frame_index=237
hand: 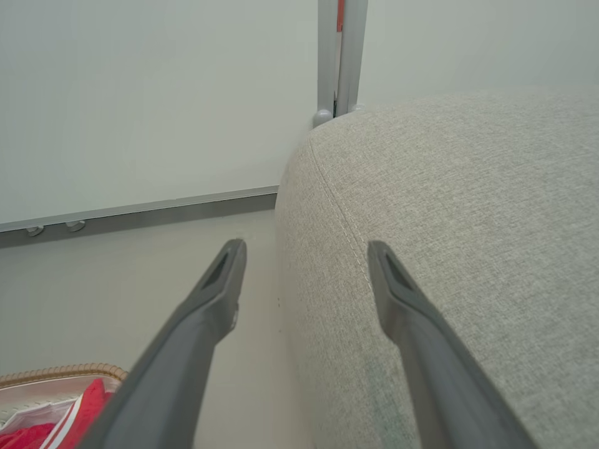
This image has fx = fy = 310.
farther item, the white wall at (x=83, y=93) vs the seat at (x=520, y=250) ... white wall
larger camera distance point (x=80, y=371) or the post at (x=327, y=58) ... post at (x=327, y=58)
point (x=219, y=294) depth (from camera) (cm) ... 8.4
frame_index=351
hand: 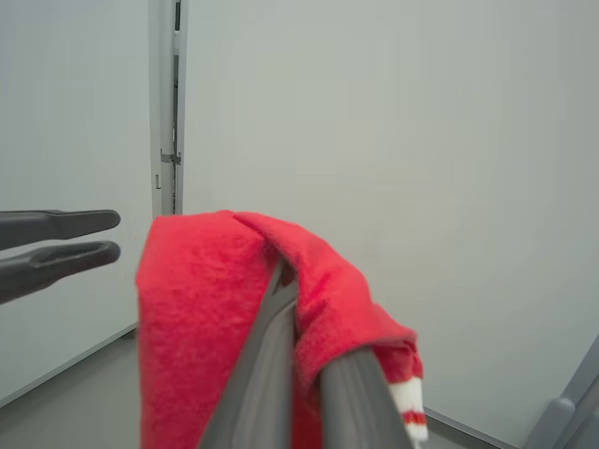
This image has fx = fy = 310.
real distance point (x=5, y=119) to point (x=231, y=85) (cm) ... 42.3
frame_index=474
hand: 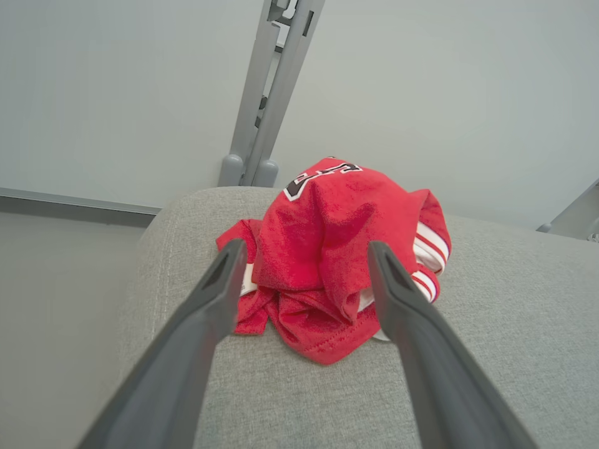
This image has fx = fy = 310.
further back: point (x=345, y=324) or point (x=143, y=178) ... point (x=143, y=178)
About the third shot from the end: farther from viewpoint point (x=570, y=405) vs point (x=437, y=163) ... point (x=437, y=163)
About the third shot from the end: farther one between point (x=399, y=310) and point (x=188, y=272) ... point (x=188, y=272)
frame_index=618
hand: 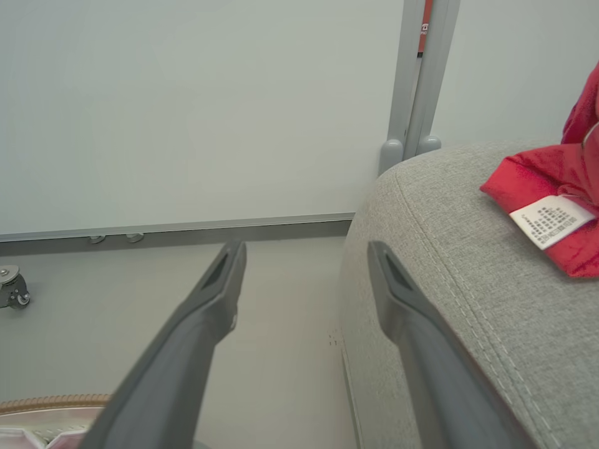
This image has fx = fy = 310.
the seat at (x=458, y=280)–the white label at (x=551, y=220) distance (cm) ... 5.8
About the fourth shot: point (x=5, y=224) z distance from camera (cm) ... 64.6
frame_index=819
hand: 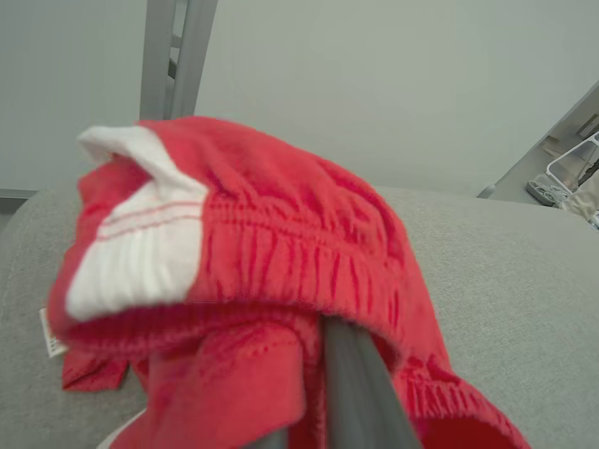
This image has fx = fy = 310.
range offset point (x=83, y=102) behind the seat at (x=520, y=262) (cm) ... 6.1
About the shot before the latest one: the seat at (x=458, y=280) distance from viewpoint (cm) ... 18.0
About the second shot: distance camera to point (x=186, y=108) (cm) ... 78.9
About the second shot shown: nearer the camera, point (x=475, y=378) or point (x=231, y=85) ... point (x=475, y=378)
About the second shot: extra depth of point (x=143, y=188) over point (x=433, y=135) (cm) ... 16.4
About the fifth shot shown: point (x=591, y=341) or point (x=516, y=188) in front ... point (x=591, y=341)
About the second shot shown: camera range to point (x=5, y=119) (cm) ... 46.2
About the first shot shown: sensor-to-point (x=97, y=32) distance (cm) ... 46.9
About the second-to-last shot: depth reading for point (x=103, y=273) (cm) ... 67.6
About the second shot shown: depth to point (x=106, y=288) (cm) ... 69.8
